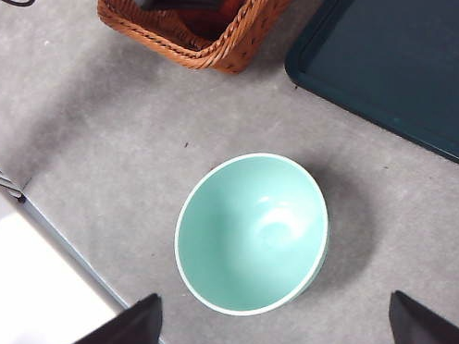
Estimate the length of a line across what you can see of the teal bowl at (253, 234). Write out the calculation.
True size: about 12.2 cm
Edge pixels: (243, 155), (259, 313)
Size in pixels = sqrt((259 - 243)^2 + (313 - 155)^2) = 159 px
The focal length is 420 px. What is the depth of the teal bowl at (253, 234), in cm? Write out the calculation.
Distance = focal length * true size / size in pixels = 420 * 12.2 / 159 = 32.2 cm
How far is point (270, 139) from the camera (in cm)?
38.5
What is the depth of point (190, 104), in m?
0.43
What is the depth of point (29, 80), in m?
0.55
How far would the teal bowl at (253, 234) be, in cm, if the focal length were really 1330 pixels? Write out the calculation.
Distance = focal length * true size / size in pixels = 1330 * 12.2 / 159 = 102.1 cm
